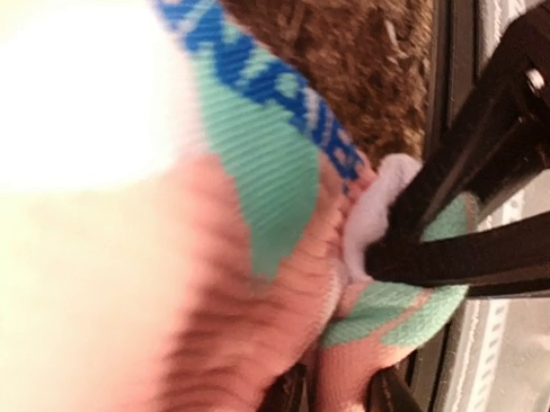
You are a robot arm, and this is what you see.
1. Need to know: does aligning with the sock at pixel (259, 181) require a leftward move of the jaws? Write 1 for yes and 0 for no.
1
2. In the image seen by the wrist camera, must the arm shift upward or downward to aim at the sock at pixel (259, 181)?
up
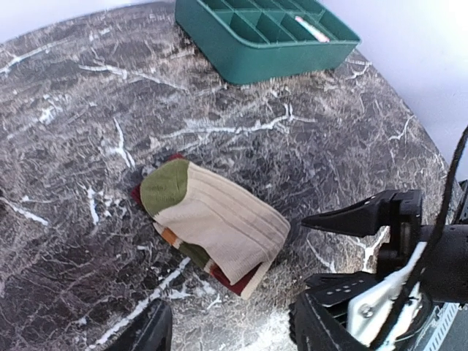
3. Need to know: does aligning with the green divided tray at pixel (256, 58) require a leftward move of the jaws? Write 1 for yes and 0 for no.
0
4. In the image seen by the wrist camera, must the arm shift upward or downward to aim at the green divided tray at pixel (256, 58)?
up
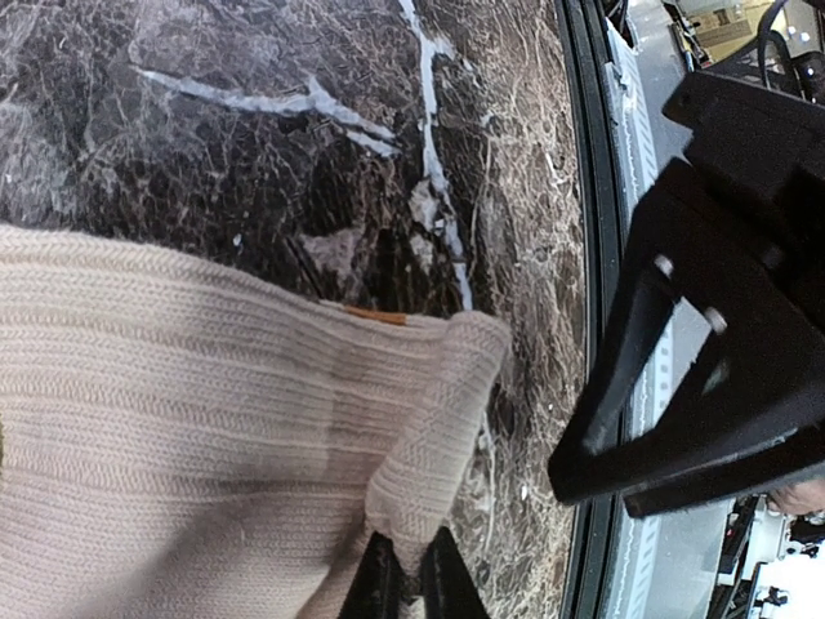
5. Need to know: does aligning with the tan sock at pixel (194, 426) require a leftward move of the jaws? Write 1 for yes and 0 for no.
1
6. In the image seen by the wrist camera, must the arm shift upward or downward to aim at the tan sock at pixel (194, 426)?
up
